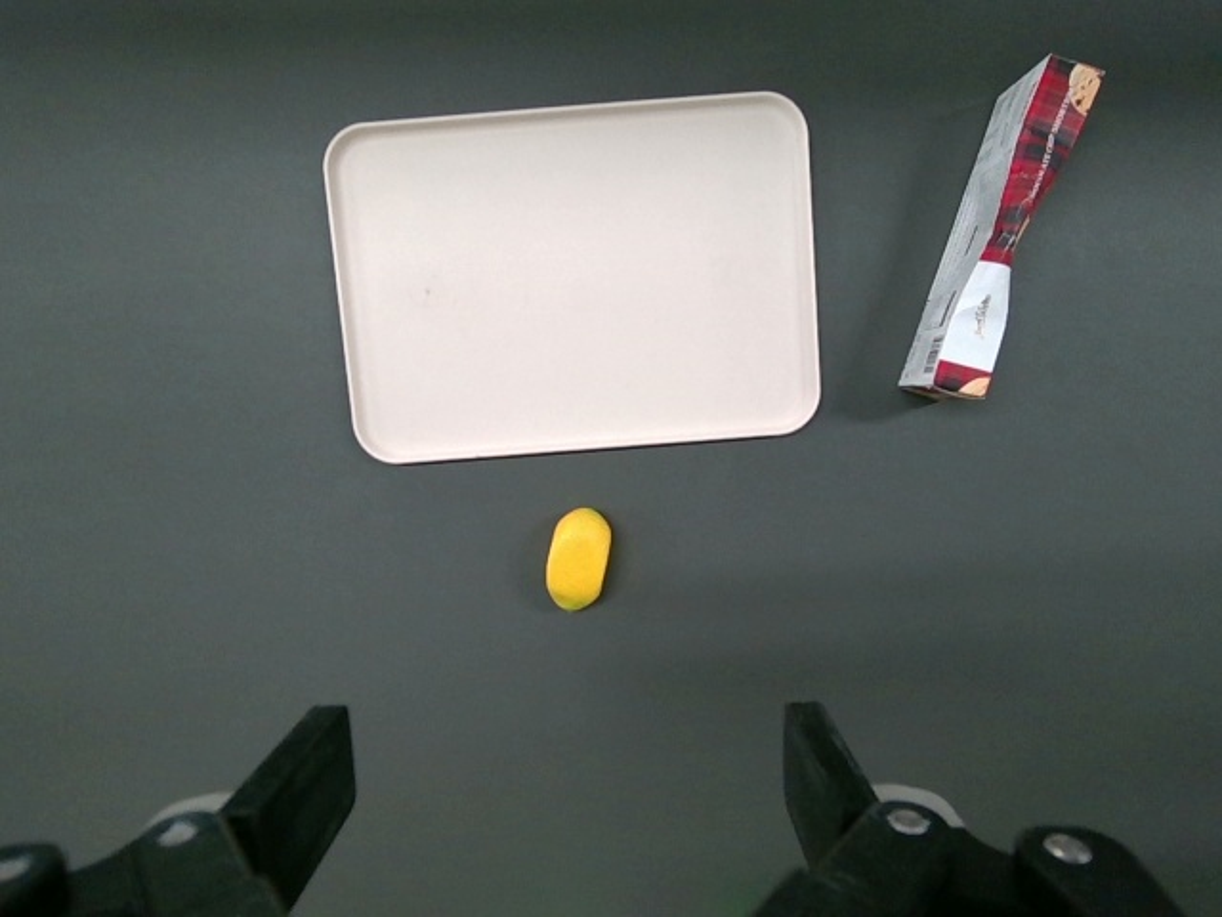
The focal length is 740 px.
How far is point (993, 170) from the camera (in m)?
0.548
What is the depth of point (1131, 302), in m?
0.576
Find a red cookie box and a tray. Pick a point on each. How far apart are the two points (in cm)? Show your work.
Red cookie box: pixel (1003, 230), depth ≈ 53.4 cm
Tray: pixel (573, 277), depth ≈ 57.7 cm
Gap in the image plane ≈ 31.5 cm
Depth gap = 57.7 − 53.4 = 4.3 cm
Total distance = √(gap in the image plane² + depth gap²) = √(31.5² + 4.3²) = 31.8 cm
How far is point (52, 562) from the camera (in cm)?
59.6
